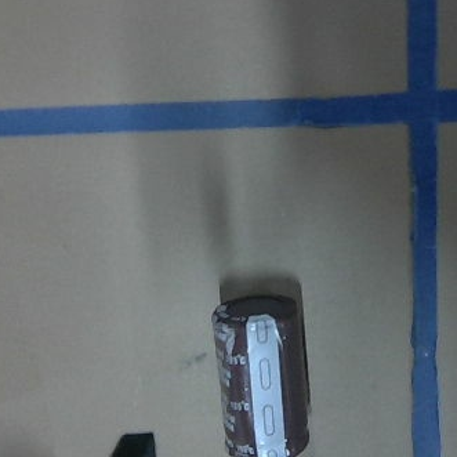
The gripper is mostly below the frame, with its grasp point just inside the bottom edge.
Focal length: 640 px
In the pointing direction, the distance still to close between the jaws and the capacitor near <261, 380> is 4.8 centimetres.
